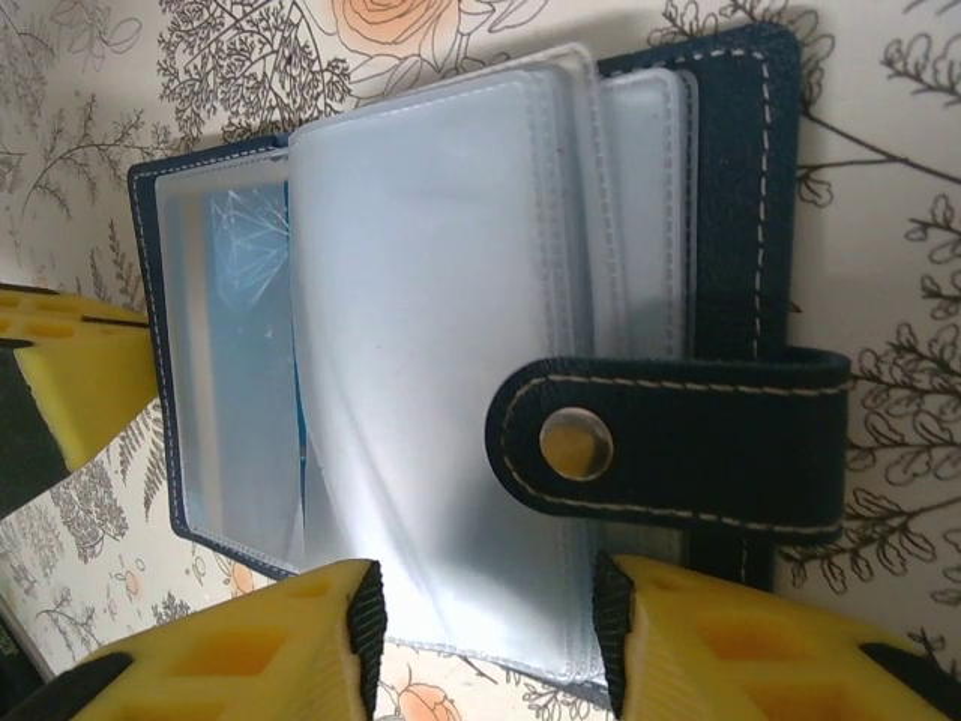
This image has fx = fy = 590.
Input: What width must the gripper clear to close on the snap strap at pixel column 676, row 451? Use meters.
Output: Around 0.021m, I'd say.
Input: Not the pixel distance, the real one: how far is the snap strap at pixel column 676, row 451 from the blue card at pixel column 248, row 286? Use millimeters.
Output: The distance is about 100mm.
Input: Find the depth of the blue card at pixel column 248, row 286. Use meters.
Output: 0.131m or so.
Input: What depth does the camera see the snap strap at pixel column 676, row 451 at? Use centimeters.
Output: Roughly 7.3cm.
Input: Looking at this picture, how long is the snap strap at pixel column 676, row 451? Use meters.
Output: It measures roughly 0.045m.
